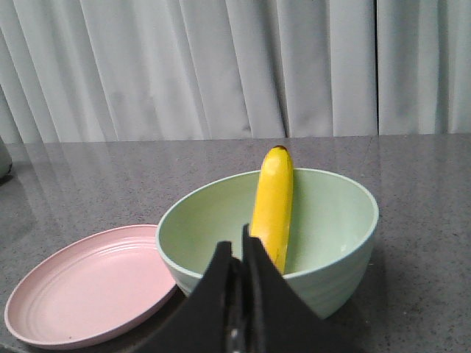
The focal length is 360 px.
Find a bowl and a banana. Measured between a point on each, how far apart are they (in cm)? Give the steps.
Bowl: pixel (334, 220), depth ~ 38.9 cm
Banana: pixel (274, 198), depth ~ 38.0 cm
Offset across the image ~ 6.9 cm
Depth offset = 38.9 - 38.0 = 0.9 cm
Distance = sqrt(offset across the image**2 + depth offset**2) = sqrt(6.9**2 + 0.9**2) = 7.0 cm
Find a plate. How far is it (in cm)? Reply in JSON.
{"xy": [101, 284], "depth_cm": 43.1}
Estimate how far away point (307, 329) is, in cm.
6.7
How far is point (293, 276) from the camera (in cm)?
24.4
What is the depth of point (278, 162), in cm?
39.3
